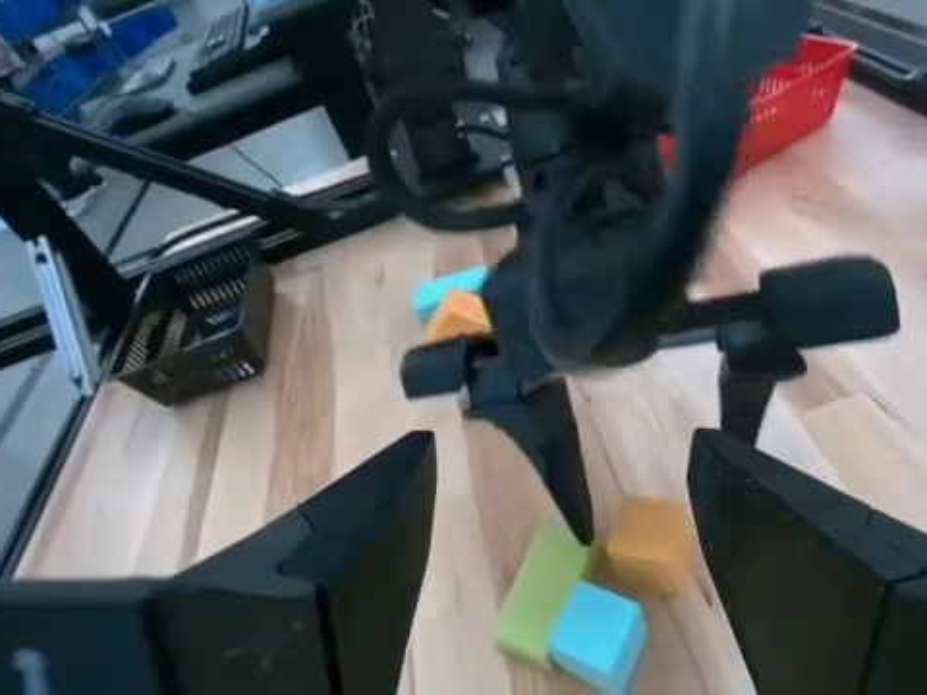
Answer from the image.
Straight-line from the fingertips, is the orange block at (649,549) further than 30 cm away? no
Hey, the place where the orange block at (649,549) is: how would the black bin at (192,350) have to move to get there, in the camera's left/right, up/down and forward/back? right: 29.4 cm, down: 8.5 cm, back: 19.5 cm
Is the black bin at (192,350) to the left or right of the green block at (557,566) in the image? left
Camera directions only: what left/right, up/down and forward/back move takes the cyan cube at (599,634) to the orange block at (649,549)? right: 2.4 cm, up: 2.8 cm, forward: 1.9 cm
